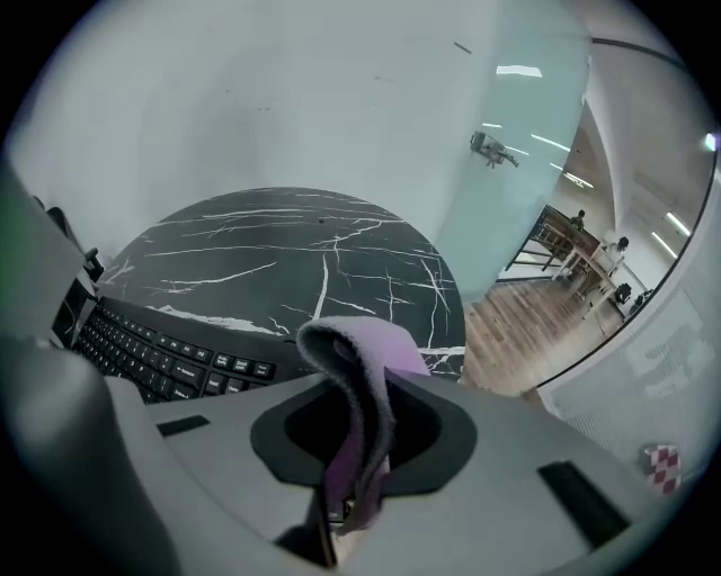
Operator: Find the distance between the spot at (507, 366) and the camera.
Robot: 93.1 cm
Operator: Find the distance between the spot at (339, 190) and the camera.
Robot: 59.1 cm
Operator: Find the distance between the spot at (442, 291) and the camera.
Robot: 25.7 cm
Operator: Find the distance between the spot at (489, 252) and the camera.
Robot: 89.8 cm
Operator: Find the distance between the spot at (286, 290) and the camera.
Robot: 21.0 cm
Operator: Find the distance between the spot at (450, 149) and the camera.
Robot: 54.3 cm
